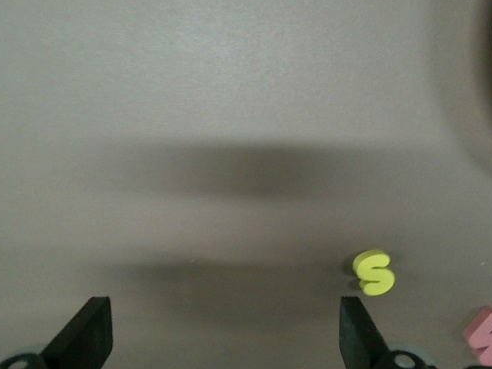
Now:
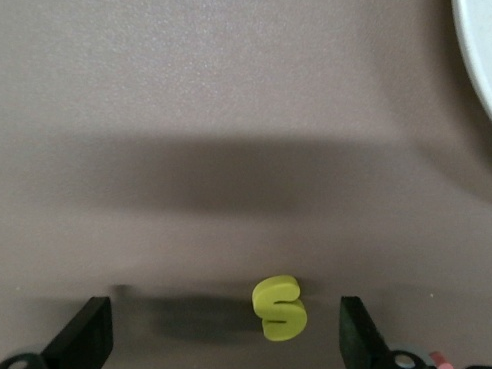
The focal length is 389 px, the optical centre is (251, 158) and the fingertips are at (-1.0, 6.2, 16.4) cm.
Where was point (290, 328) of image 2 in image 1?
[382, 286]
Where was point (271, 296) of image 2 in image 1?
[370, 263]
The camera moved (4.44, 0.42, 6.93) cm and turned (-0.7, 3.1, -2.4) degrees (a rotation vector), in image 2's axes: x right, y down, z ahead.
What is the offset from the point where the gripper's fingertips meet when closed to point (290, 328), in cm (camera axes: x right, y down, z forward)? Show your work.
Match in image 1: (382, 286)
Lens distortion: small
With the camera's turn undone = (382, 286) rotated by (0.7, -3.1, 2.4) degrees = (353, 284)
Disparity in x = 353 - 290 = 63 px
Pixels from centre = 353 - 251 = 102 px
Depth = (focal length * move right - pixels from centre * move ahead) / disparity = (389 * 4.44 - 102 * 6.93) / 63 = (1727.16 - 706.86) / 63 = 1020.3 / 63 = 16.2 cm
Right of the camera = (x - centre x) * depth / focal length = (290 - 251) * 16.2 / 389 = 1.6 cm
Down from the camera = (y - centre y) * depth / focal length = (328 - 158) * 16.2 / 389 = 7.1 cm
Offset = (right, down, depth) - fingertips = (1.6, 7.1, 16.2) - (-1.0, 6.2, 16.4) = (2.6, 0.9, -0.2) cm
Between the fingers? maybe
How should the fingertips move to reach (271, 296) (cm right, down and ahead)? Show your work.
Match in image 1: (370, 263)
Lens distortion: small
With the camera's turn undone = (370, 263) rotated by (0.7, -3.1, 2.4) degrees = (343, 261)
Disparity in x = 343 - 271 = 72 px
Pixels from centre = 343 - 251 = 92 px
Depth = (focal length * move right - pixels from centre * move ahead) / disparity = (389 * 4.44 - 92 * 6.93) / 72 = (1727.16 - 637.56) / 72 = 1089.6 / 72 = 15.1 cm
Right of the camera = (x - centre x) * depth / focal length = (271 - 251) * 15.1 / 389 = 0.8 cm
Down from the camera = (y - centre y) * depth / focal length = (296 - 158) * 15.1 / 389 = 5.4 cm
Offset = (right, down, depth) - fingertips = (0.8, 5.4, 15.1) - (-1.0, 6.2, 16.4) = (1.8, -0.8, -1.3) cm
Between the fingers? yes
